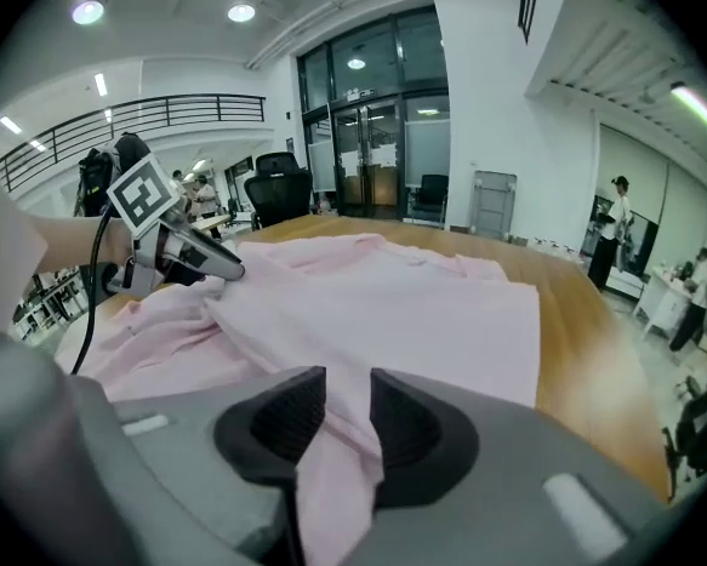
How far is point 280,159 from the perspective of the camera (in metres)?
1.098

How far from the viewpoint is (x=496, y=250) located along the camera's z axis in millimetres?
377

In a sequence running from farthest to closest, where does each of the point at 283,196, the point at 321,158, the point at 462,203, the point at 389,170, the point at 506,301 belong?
1. the point at 321,158
2. the point at 389,170
3. the point at 462,203
4. the point at 283,196
5. the point at 506,301

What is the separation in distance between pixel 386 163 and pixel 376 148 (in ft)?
1.254

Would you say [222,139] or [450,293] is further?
[222,139]

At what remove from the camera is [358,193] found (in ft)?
13.136

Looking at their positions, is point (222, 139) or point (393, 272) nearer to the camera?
point (393, 272)

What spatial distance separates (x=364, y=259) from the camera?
0.352 m

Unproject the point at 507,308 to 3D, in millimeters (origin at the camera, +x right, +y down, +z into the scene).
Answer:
(205, 35, 203)

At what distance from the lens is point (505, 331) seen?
0.176 metres

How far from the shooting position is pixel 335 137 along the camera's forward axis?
3525mm

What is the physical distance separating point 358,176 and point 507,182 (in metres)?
2.945

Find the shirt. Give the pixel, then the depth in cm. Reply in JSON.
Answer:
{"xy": [383, 295], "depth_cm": 24.4}

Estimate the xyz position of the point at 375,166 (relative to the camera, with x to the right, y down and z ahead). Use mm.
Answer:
(476, -2471, 3478)

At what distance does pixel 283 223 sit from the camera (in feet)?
2.302

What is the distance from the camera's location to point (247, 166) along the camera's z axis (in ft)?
16.126

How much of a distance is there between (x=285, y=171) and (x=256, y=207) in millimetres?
372

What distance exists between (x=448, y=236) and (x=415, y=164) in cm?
353.7
